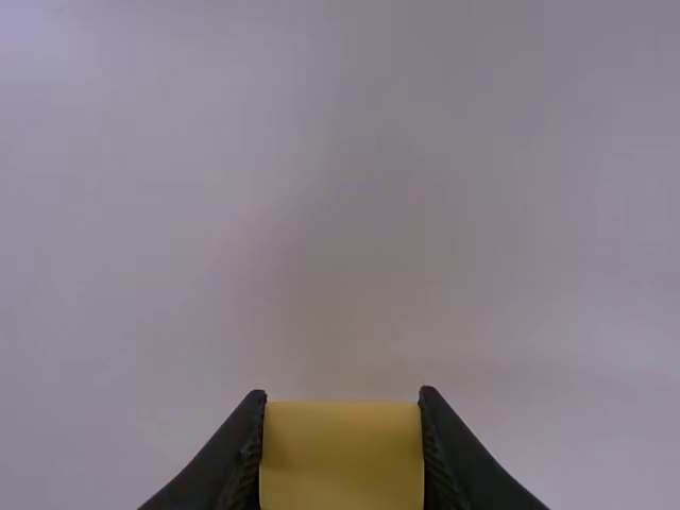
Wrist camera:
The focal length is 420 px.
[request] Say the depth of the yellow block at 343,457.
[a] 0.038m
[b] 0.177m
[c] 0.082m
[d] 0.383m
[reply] [c]
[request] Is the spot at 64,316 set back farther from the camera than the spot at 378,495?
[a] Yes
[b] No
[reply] [a]
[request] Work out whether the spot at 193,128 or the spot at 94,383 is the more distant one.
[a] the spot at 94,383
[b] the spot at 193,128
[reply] [a]
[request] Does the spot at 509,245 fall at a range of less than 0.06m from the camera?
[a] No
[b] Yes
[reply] [a]
